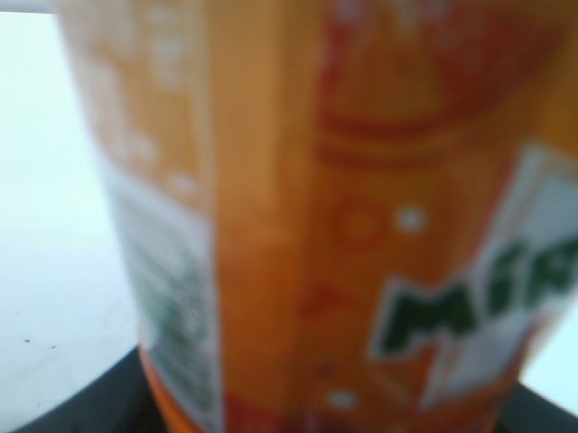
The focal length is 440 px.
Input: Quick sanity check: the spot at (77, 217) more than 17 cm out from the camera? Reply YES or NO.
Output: YES
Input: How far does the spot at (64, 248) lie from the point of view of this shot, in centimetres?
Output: Approximately 21.6 cm
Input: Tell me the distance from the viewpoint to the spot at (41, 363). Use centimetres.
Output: Approximately 16.8 cm
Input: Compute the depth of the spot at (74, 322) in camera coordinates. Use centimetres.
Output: Approximately 18.3 cm
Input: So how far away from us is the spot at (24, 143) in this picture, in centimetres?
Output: Approximately 29.0 cm
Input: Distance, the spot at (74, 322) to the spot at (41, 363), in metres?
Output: Approximately 0.019 m
